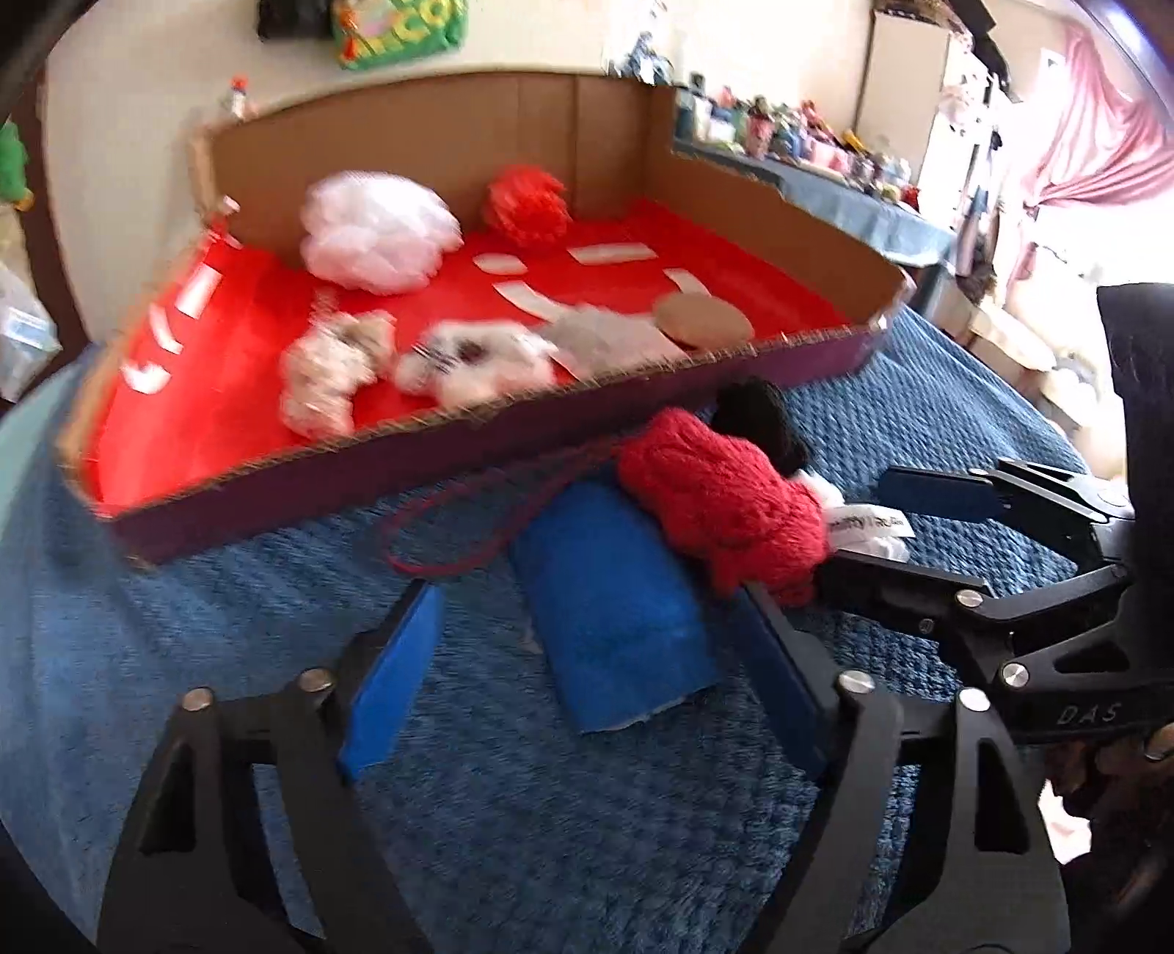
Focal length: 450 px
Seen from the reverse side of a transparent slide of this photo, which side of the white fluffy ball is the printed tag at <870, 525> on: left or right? Left
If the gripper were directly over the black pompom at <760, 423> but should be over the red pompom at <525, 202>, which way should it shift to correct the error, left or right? Left
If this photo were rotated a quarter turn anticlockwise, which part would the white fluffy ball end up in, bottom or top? Bottom
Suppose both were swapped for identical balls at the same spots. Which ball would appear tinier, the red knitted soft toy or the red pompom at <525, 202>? The red pompom
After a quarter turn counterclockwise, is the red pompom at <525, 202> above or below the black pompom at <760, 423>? Below
